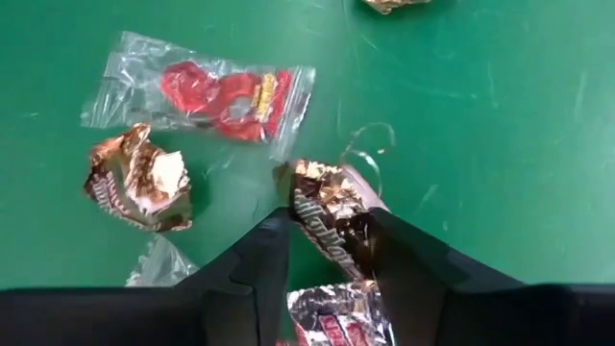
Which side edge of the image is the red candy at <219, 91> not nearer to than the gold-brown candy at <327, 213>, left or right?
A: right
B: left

A

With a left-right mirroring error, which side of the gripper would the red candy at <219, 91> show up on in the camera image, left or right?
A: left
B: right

B

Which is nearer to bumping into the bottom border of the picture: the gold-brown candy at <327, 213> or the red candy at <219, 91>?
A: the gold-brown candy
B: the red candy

A

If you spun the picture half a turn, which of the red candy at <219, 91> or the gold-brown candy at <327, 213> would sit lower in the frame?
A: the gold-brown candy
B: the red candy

B

